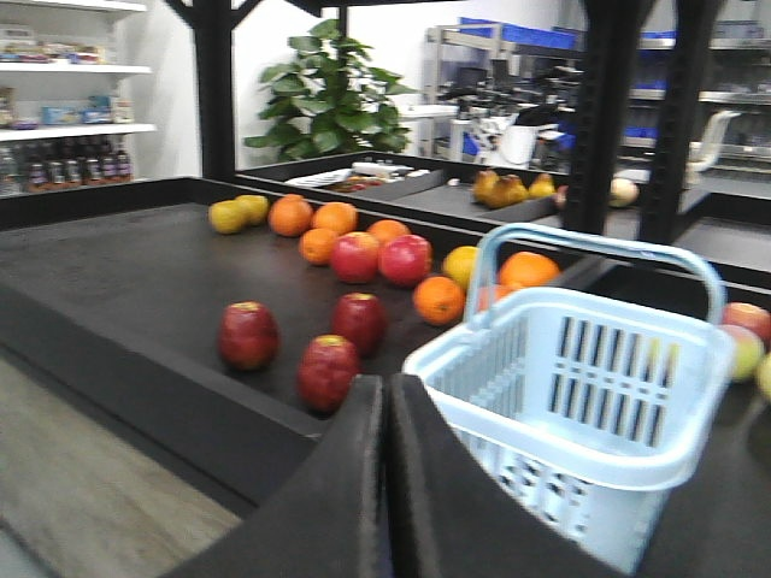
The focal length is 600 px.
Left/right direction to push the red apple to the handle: right.
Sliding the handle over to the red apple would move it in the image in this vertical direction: down.
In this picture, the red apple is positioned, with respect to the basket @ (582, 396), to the left.
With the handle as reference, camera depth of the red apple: farther.
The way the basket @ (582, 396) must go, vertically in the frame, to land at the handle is up.
